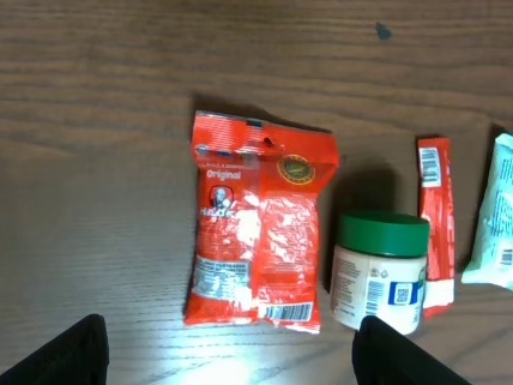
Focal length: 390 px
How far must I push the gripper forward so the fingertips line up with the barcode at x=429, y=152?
Roughly 0.241 m.
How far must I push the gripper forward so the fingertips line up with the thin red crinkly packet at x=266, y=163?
Roughly 0.199 m.
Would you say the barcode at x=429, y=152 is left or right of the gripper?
Easy: right.
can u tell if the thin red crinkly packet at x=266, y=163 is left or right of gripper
Right for the thin red crinkly packet at x=266, y=163.
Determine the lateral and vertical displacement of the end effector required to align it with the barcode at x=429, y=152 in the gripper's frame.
You'd move 0.170 m right and 0.037 m down.
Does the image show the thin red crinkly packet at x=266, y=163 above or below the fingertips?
The thin red crinkly packet at x=266, y=163 appears above the fingertips in the image.
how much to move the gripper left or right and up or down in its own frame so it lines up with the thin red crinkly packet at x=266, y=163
Go 0.029 m right and 0.031 m down.
